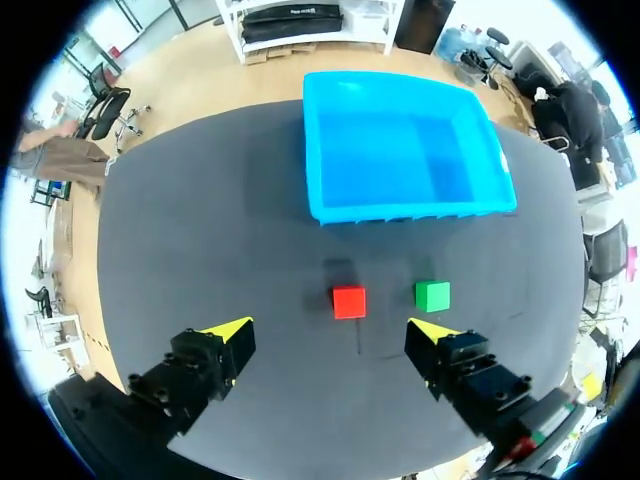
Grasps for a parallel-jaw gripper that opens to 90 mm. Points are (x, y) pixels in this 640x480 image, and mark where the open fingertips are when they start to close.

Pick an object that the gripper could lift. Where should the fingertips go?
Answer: [[402, 296], [452, 292]]

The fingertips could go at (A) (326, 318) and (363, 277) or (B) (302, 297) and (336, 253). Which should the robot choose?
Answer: A

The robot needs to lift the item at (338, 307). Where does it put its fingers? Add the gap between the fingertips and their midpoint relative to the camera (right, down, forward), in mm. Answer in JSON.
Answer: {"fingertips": [[323, 301], [371, 298]], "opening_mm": 51, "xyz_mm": [19, 58, 215]}

